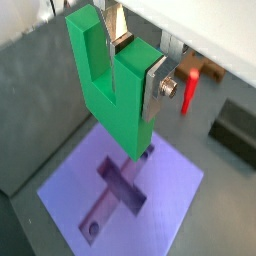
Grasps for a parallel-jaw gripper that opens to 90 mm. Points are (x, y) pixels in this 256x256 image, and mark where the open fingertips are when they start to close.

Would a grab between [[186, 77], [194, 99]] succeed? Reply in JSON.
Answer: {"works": true}

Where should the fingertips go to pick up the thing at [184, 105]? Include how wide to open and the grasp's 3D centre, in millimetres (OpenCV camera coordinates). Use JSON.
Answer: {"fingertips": [[181, 84], [199, 91]], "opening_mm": 43, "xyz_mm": [162, -76, 384]}

